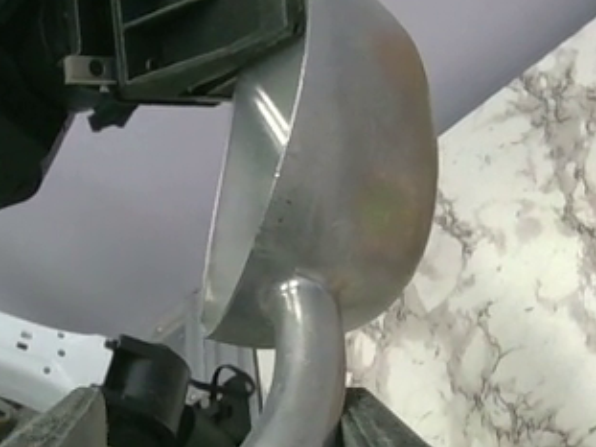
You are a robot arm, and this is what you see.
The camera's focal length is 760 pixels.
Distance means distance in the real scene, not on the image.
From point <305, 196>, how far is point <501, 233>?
50 cm.
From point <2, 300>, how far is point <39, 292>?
5 cm.
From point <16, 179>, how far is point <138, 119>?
38 cm.
